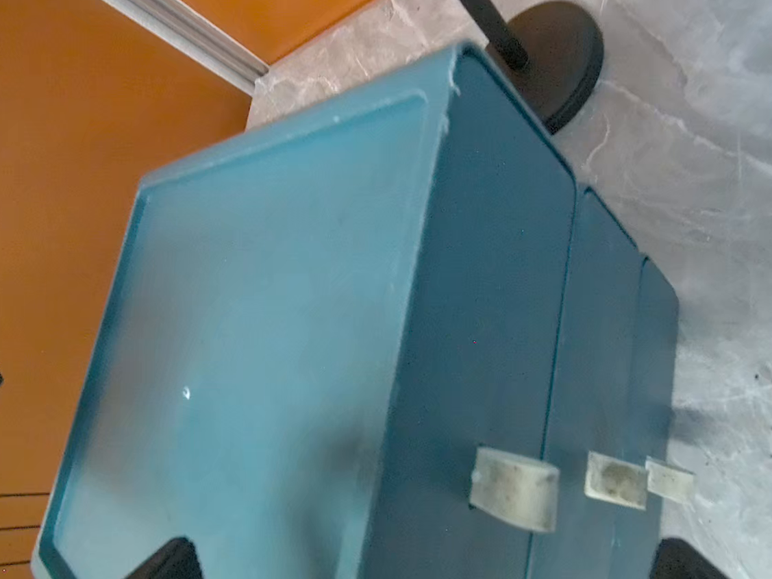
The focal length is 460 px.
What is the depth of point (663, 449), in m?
0.254
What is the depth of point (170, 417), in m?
0.169
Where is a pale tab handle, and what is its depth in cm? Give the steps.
Position in the image: (516, 484)
Edges: (471, 479), (557, 501)
Size in the image = sqrt((557 - 471)^2 + (501 - 479)^2) = 89 px
True size ≈ 2.0 cm
Distance = focal length * true size / size in the image = 460 * 2.0 / 89 = 10.3 cm
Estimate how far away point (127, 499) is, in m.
0.177
